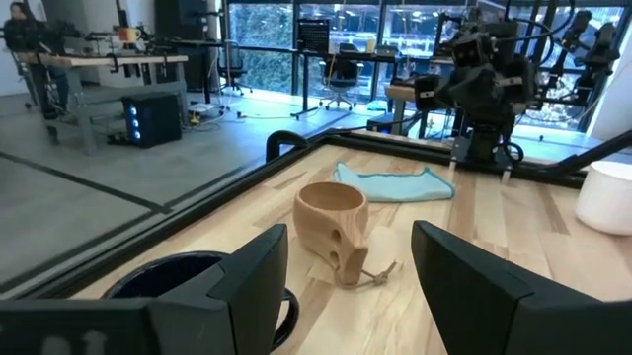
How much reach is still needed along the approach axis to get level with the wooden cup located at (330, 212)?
0.223 meters
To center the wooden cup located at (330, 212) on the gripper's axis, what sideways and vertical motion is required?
right by 0.001 meters; down by 0.098 meters
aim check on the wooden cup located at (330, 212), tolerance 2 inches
no
